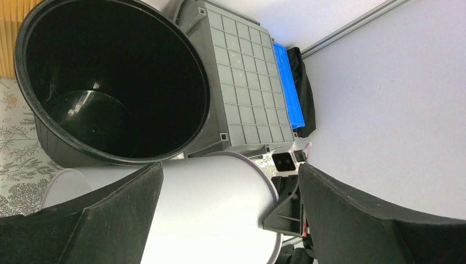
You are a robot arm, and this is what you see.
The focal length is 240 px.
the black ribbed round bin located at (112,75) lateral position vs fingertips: Left 0.242 meters.
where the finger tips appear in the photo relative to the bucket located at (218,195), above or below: Above.
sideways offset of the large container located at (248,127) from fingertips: Right 0.035 meters.
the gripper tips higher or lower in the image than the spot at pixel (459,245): Higher.
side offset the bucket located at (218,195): Left 0.018 meters.
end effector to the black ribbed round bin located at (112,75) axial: 0.309 meters.
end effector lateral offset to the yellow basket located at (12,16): Left 0.305 meters.
